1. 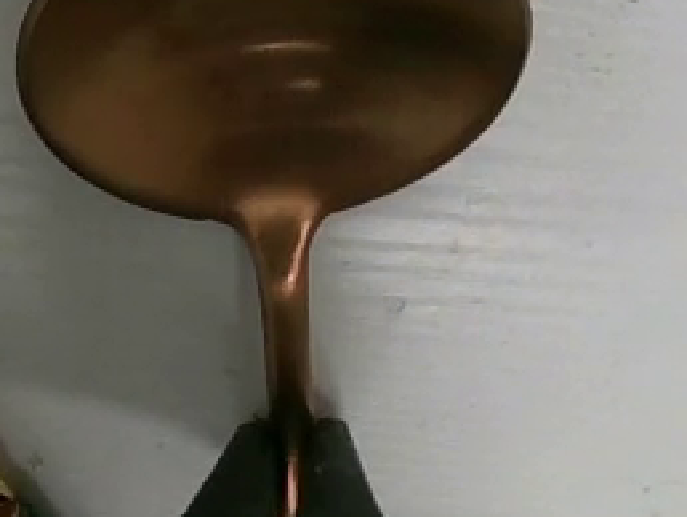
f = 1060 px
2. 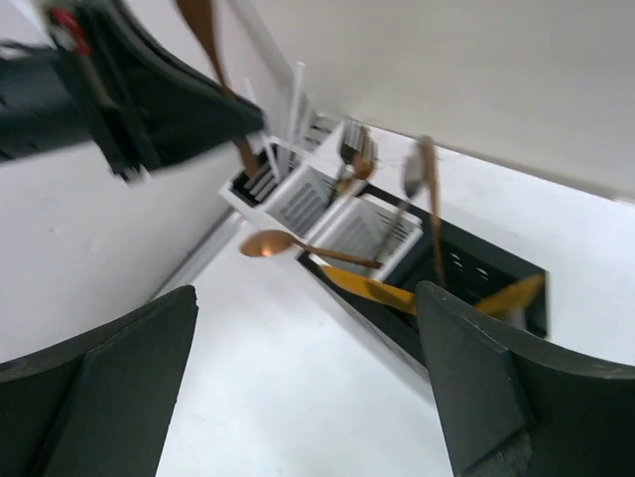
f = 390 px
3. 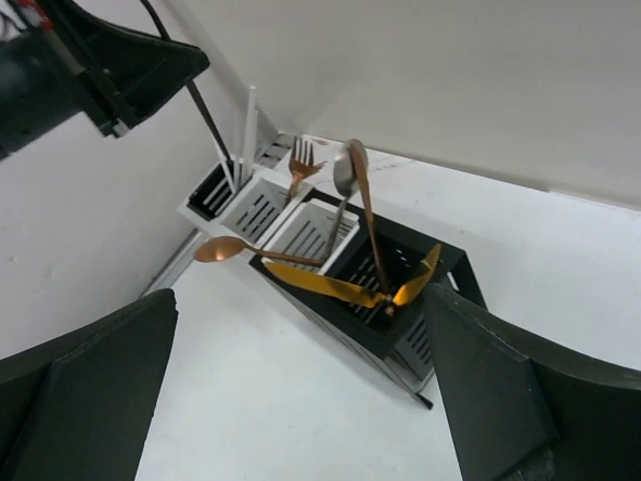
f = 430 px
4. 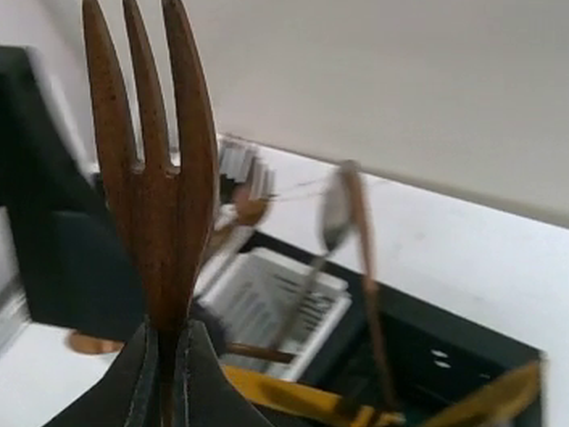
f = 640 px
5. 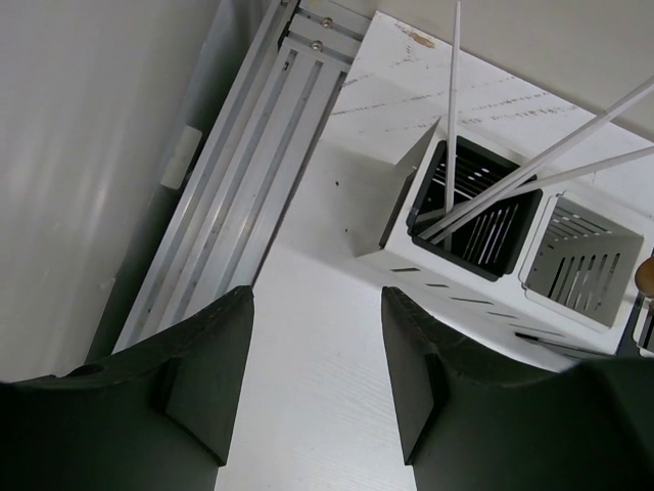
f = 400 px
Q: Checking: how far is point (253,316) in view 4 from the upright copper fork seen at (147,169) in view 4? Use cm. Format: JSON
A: {"result_cm": 32.3}
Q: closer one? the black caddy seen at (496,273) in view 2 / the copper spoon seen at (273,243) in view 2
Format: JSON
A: {"result": "black caddy"}
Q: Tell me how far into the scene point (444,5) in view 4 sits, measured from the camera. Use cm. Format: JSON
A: {"result_cm": 42.1}
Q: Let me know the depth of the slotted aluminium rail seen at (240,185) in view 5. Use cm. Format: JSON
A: {"result_cm": 41.4}
